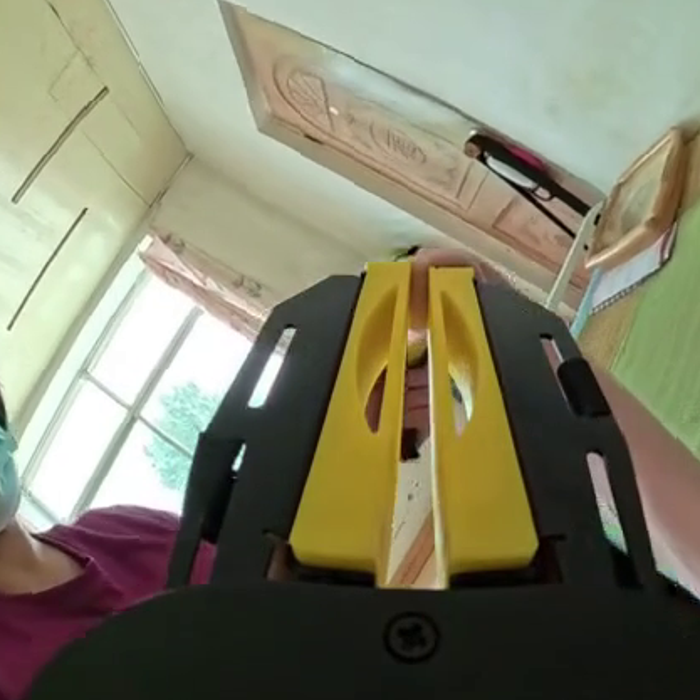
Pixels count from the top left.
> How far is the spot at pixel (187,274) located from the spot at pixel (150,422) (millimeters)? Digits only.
1338
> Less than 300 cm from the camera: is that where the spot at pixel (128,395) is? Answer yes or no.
no
